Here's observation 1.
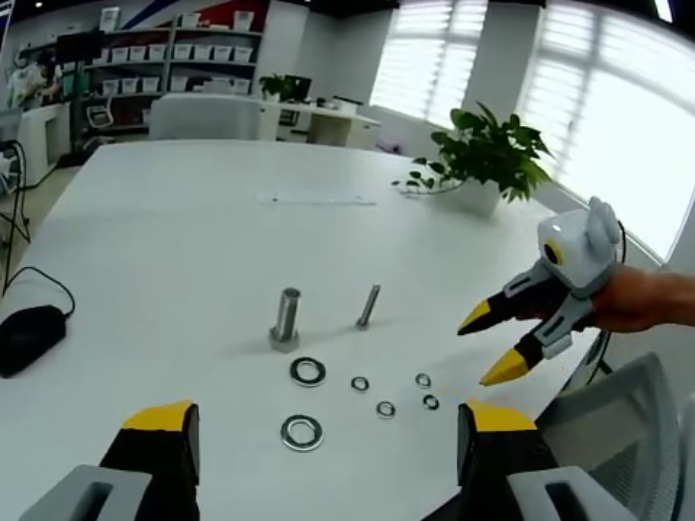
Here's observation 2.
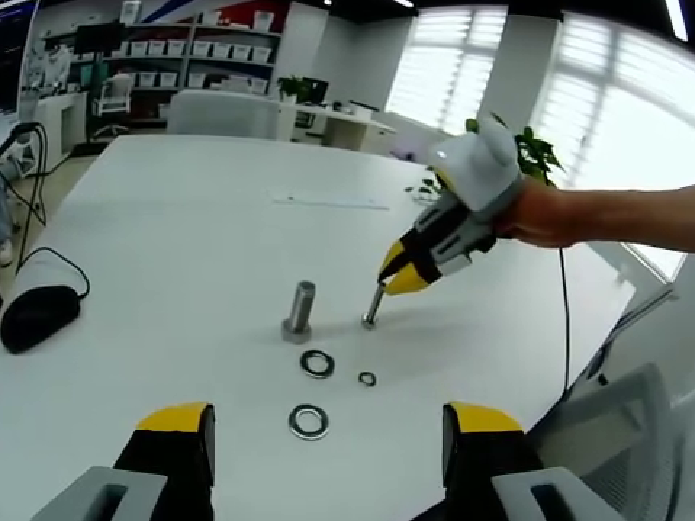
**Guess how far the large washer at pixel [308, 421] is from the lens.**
24.3 centimetres

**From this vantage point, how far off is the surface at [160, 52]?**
330.5 centimetres

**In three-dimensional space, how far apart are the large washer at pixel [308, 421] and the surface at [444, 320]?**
26.8 centimetres

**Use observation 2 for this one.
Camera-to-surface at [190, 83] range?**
385.6 centimetres

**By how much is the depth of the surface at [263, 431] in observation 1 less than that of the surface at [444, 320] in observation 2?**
21.2 centimetres

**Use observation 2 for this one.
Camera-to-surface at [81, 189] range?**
45.7 centimetres

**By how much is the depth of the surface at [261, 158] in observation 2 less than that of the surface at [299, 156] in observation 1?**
15.2 centimetres

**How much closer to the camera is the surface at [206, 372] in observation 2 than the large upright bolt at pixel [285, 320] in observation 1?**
4.0 centimetres

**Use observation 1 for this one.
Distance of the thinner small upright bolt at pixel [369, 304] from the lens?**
35.0 centimetres

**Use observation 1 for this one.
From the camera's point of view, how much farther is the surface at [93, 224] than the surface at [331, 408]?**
13.3 centimetres

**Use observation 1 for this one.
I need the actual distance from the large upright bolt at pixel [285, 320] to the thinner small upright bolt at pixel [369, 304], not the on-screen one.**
10.4 centimetres

